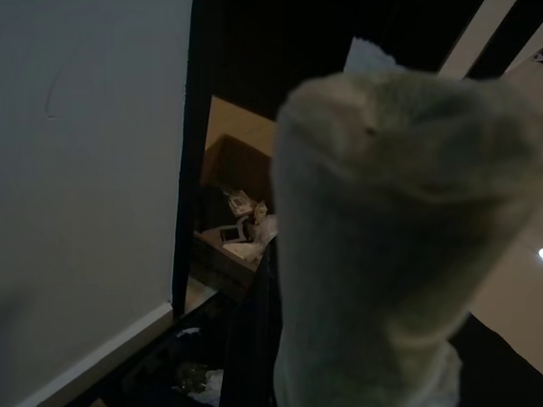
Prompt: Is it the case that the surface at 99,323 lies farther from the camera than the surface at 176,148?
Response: yes

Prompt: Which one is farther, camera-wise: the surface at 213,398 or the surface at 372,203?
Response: the surface at 213,398

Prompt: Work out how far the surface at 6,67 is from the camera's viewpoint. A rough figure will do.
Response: around 24 centimeters

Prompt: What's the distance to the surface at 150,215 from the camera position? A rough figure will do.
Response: around 46 centimeters

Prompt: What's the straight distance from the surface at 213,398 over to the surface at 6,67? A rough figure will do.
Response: around 51 centimeters

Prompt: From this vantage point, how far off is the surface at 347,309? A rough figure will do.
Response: around 7 centimeters

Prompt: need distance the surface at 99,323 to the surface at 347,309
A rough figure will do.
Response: around 56 centimeters

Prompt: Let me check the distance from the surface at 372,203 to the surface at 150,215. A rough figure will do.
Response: around 42 centimeters

